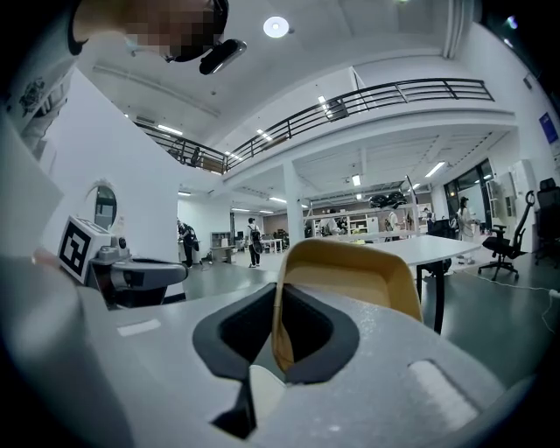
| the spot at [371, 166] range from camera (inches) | 124 |
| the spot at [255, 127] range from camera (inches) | 212 |
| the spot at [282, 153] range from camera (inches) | 104 |
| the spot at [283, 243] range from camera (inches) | 272 |
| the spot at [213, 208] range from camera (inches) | 189 |
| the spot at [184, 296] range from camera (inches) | 60 |
